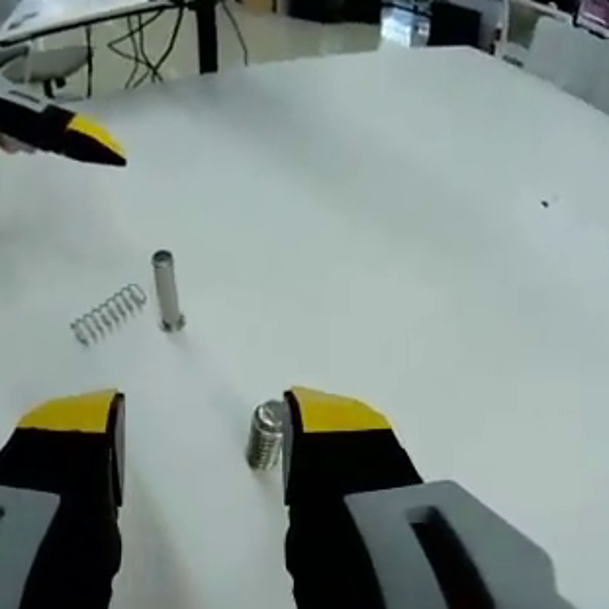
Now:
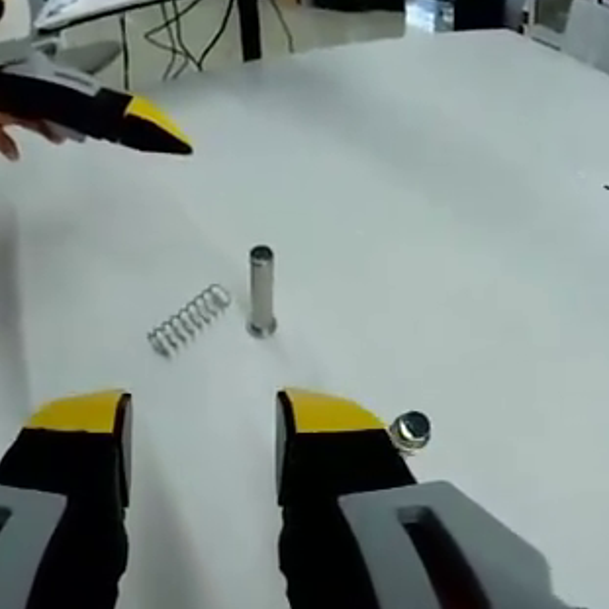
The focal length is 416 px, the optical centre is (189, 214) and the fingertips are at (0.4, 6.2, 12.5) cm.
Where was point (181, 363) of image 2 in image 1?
[99, 352]
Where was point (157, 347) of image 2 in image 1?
[79, 336]
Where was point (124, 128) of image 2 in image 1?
[67, 141]
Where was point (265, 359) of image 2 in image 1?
[174, 352]
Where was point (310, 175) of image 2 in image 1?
[241, 186]
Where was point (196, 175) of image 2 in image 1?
[136, 183]
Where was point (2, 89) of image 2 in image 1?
out of view
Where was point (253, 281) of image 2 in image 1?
[158, 281]
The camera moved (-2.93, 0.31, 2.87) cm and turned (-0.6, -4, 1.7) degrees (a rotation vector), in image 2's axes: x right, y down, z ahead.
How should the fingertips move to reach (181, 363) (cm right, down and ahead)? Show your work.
Match in image 1: (99, 352)
Lens distortion: too large to triangulate
Estimated depth ≈ 21.5 cm
Right of the camera ≈ -0.5 cm
Down from the camera ≈ 8.0 cm
From the fingertips = (right, down, depth) − fingertips = (-0.5, 8.0, 21.5) − (0.4, 6.2, 12.5) = (-0.9, 1.8, 9.0) cm
Would closing now pinch that exact spot? no
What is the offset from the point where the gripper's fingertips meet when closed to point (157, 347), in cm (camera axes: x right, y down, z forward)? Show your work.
Match in image 1: (79, 336)
Lens distortion: too large to triangulate
Estimated depth ≈ 22.2 cm
Right of the camera ≈ -1.8 cm
Down from the camera ≈ 7.4 cm
From the fingertips = (right, down, depth) − fingertips = (-1.8, 7.4, 22.2) − (0.4, 6.2, 12.5) = (-2.2, 1.2, 9.7) cm
Would closing now pinch that exact spot? no
